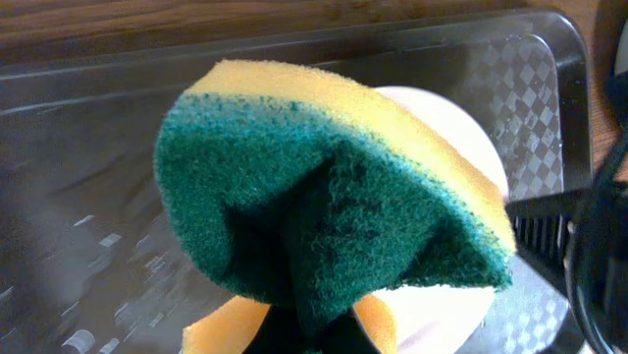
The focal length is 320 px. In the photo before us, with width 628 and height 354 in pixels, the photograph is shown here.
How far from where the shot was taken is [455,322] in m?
0.237

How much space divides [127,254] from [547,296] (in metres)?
0.328

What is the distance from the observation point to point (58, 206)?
0.153 meters

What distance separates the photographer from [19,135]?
145mm

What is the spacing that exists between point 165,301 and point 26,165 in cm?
9.4

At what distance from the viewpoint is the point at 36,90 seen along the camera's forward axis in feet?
0.467

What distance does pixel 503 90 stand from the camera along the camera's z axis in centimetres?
23.7

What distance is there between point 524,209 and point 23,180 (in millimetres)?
274

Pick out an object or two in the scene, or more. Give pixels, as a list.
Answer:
- sponge (324, 207)
- plate (461, 147)

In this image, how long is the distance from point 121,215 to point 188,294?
56 mm

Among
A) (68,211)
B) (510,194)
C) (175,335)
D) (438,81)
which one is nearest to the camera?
(68,211)

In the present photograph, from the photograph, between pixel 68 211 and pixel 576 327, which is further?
pixel 576 327

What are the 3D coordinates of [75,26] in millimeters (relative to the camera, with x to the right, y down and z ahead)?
(-114, -72, 150)

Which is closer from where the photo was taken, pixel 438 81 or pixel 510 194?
pixel 438 81

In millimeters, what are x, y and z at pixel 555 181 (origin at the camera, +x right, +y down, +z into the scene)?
(203, 3, 265)

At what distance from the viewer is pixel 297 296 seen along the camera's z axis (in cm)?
7.1

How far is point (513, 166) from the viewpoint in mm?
247

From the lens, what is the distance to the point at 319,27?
187 mm
